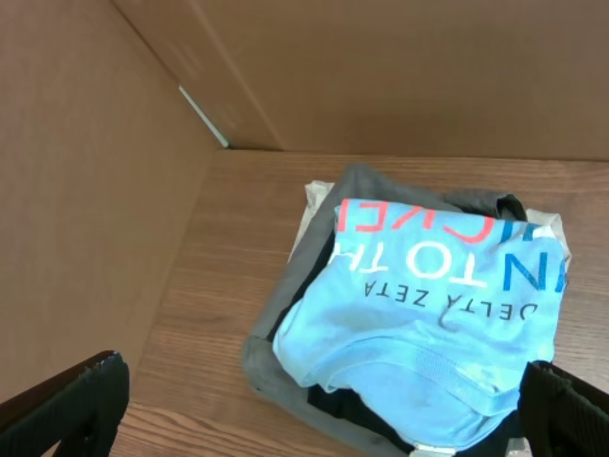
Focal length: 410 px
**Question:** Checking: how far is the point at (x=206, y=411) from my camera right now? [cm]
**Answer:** 49.7 cm

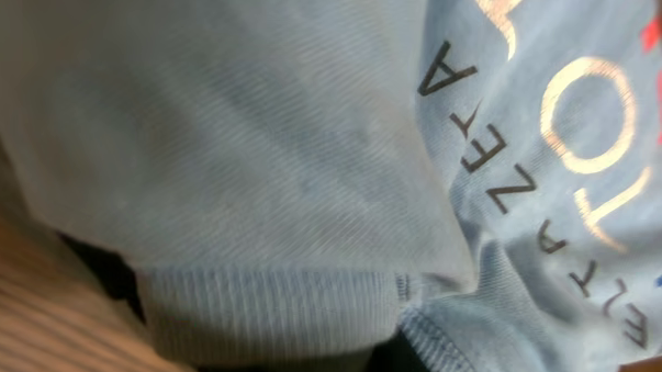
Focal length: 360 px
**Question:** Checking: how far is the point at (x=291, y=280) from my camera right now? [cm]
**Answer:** 6.6 cm

